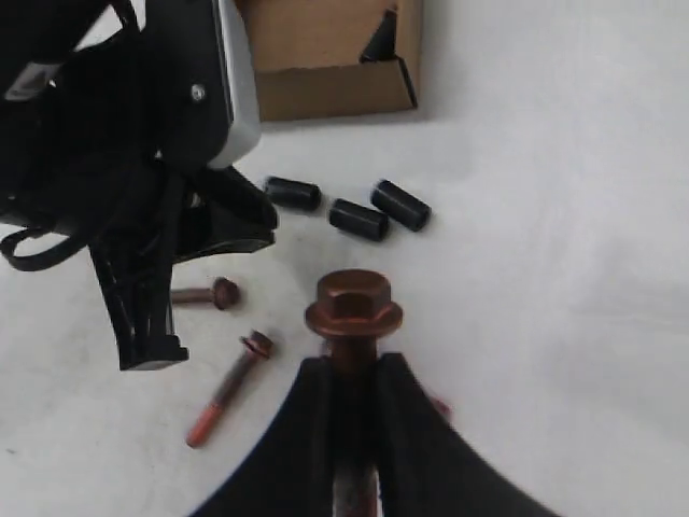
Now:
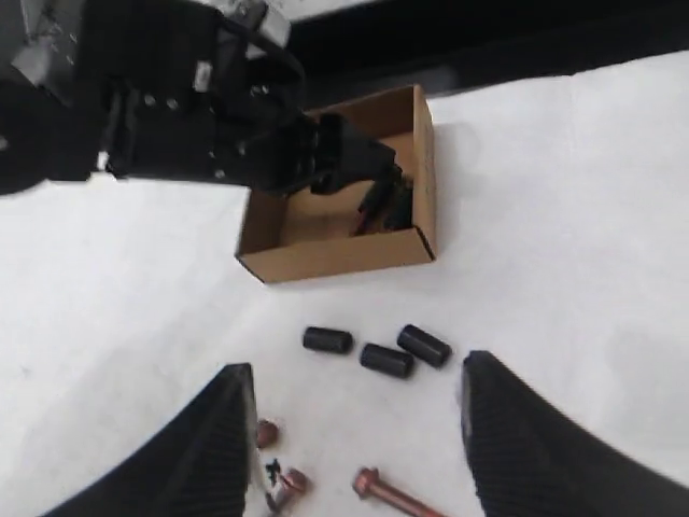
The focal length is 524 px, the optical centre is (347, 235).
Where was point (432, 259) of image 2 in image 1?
[413, 104]
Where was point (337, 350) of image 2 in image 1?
[303, 206]
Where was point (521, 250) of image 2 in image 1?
[519, 95]
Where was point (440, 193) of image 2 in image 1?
[428, 25]
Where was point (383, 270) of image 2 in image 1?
[357, 119]
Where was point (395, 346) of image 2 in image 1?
[368, 204]
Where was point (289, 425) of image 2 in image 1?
[251, 286]
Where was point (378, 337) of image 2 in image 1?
[350, 195]
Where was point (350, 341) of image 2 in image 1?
[318, 197]
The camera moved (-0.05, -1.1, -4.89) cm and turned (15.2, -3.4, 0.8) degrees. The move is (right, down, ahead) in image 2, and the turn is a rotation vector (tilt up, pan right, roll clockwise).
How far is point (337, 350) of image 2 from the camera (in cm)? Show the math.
In image 1: (303, 206)
Lens distortion: small
Without the rotation = (303, 206) rotated by (-15.2, 3.4, -0.8) degrees = (334, 347)
Shift in x = 334 - 337 = -3 px, too small to triangulate
Estimated depth ≈ 37.3 cm
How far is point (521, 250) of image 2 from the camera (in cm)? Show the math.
In image 1: (519, 95)
Lens distortion: small
Without the rotation = (519, 95) rotated by (-15.2, 3.4, -0.8) degrees = (547, 233)
Shift in x = 547 - 521 = 26 px
Pixels from centre = 547 - 347 = 200 px
Depth = (focal length × move right - pixels from centre × move ahead) / shift = (524 × (-0.05) - 200 × (-4.89)) / 26 = (-26.2 - (-978)) / 26 = 951.8 / 26 = 36.6 cm
